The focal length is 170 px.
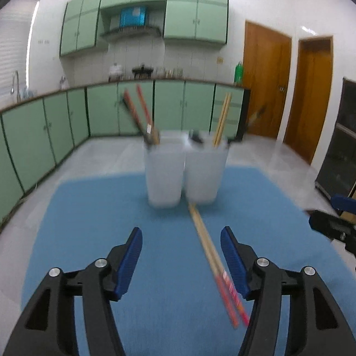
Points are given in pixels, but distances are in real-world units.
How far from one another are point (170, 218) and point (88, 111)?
2.206 m

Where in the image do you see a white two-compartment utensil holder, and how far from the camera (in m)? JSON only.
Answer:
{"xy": [188, 171], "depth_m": 0.285}

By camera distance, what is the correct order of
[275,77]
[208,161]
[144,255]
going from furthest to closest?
[275,77], [208,161], [144,255]

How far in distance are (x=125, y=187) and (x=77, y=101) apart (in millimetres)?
1919

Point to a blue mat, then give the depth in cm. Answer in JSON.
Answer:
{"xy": [99, 219], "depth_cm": 27.1}

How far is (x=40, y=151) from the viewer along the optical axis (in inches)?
43.50

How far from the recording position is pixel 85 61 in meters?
1.884

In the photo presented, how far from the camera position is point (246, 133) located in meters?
2.562

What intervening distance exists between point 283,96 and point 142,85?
7.312 ft

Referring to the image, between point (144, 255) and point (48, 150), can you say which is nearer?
point (144, 255)

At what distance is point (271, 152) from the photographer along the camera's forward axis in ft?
6.543

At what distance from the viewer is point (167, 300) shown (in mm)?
165

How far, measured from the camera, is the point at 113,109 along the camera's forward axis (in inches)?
74.82

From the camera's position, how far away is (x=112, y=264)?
7.4 cm

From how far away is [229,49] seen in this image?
1.839 meters

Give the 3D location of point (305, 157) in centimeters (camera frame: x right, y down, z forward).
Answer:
(191.3, -33.4, 199.2)

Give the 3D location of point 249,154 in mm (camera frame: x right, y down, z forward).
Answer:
(844, -287, 1856)

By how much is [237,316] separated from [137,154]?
65.18 inches

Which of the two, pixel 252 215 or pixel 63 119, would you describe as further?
pixel 63 119
